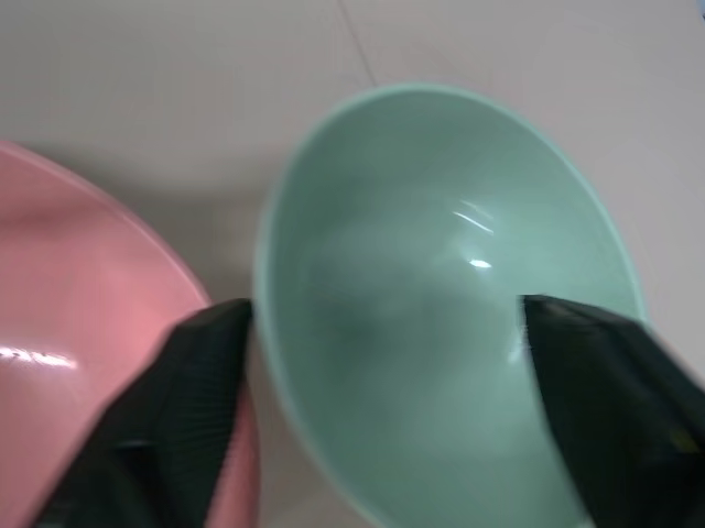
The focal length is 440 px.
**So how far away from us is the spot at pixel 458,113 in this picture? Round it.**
0.14 metres

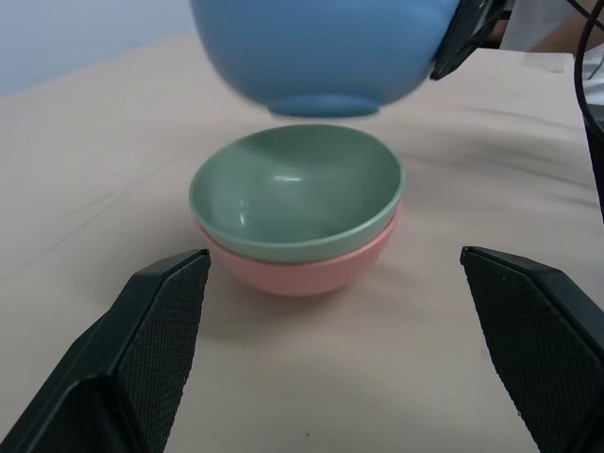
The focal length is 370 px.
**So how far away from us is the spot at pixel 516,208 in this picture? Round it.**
0.31 metres

